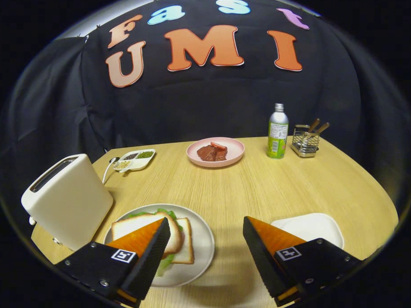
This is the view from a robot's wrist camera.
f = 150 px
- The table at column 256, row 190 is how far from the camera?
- Somewhere near 0.339 m.
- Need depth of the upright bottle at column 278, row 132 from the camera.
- Depth: 0.425 m.
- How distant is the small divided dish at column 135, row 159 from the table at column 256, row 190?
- 0.460 m or so.
